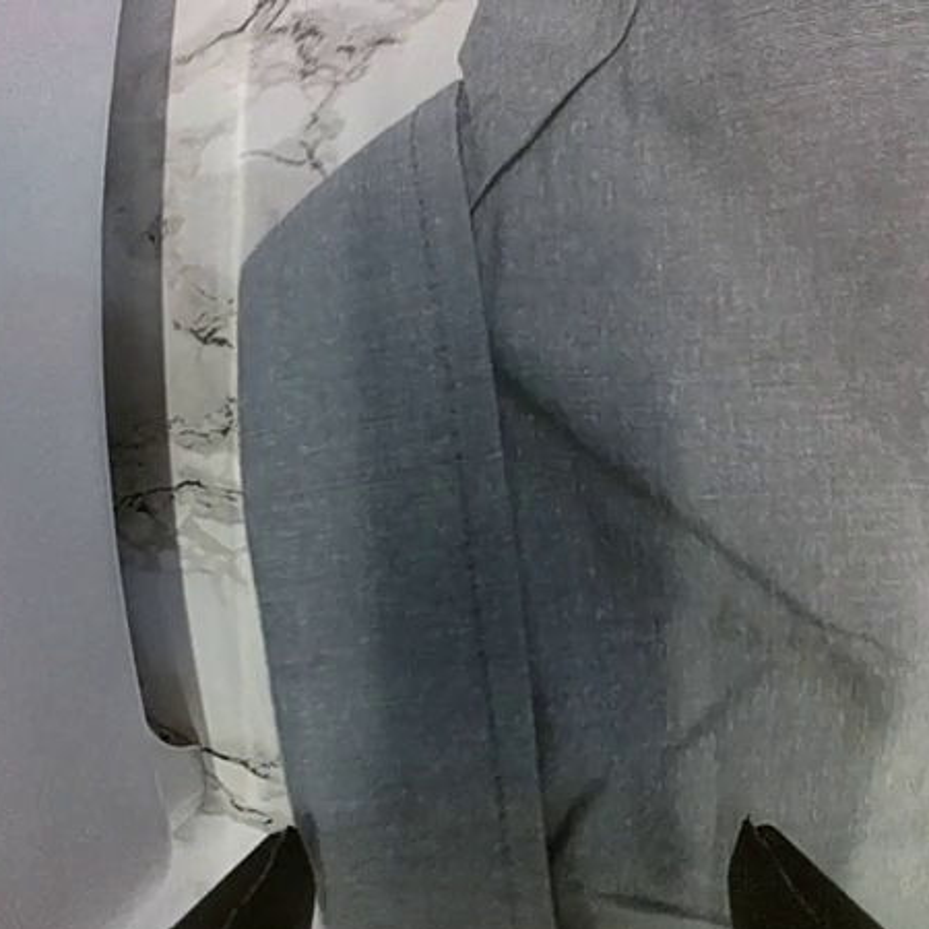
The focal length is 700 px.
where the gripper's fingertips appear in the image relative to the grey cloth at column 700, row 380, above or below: below
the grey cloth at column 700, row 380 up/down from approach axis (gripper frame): 0.060 meters up
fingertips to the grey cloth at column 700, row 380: 0.083 meters
